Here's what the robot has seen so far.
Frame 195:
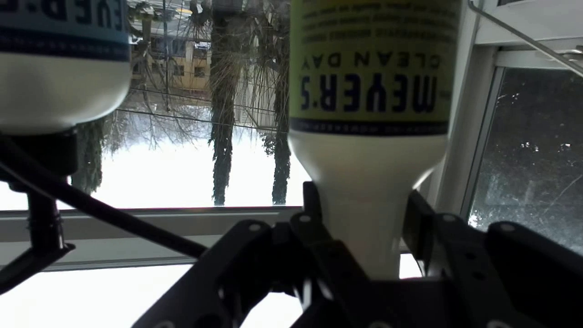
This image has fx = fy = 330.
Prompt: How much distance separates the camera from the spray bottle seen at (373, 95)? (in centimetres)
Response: 11.3 cm

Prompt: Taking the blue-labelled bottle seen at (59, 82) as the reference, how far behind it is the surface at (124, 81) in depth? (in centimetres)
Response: 2.2 cm

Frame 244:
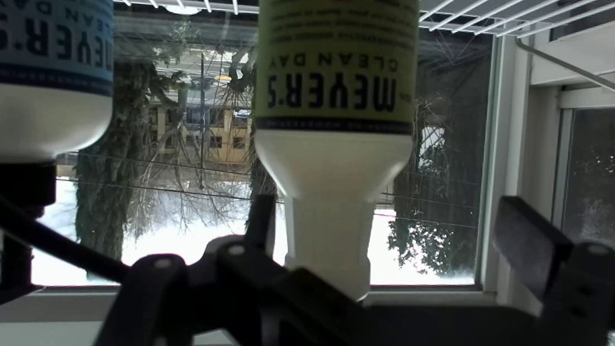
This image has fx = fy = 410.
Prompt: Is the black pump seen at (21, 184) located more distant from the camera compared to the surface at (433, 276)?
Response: nope

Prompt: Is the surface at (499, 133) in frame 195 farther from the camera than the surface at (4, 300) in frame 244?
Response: yep

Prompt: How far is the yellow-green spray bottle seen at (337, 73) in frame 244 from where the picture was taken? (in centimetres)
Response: 14.3 cm

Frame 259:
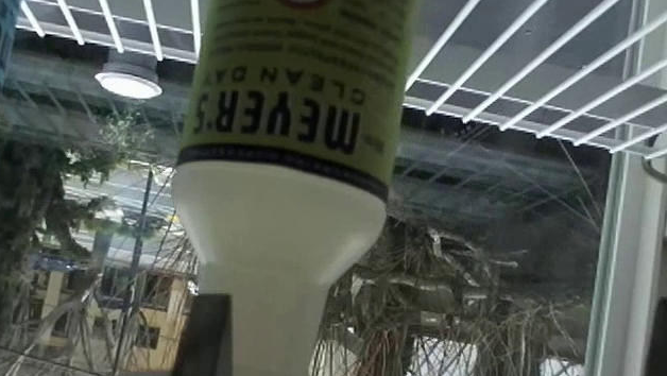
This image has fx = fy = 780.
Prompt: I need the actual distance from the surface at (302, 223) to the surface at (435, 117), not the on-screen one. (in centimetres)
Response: 37.1 cm

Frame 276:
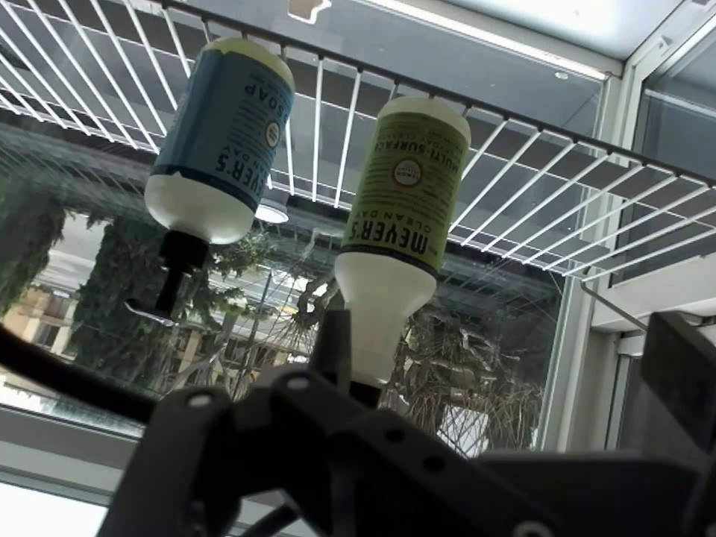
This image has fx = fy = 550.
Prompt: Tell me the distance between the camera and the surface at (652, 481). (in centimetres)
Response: 8.7 cm

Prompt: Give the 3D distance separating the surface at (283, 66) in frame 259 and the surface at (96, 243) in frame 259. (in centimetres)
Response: 36.0 cm

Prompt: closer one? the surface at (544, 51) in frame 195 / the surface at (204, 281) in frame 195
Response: the surface at (204, 281) in frame 195

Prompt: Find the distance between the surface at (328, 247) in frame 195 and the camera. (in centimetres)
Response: 10.0 cm

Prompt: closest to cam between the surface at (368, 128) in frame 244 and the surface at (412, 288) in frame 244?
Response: the surface at (368, 128) in frame 244

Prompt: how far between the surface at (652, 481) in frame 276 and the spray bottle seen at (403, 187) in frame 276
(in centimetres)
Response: 26.8 cm

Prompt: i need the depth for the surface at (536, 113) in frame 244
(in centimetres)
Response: 46.6 cm

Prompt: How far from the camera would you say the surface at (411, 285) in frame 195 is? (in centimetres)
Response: 9.3 cm

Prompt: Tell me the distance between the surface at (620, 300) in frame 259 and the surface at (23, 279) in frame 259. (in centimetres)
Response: 41.3 cm

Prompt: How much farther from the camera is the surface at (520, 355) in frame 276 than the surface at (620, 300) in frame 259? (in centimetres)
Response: 12.1 cm

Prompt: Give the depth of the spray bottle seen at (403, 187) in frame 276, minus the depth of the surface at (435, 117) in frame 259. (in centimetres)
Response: -23.7 cm

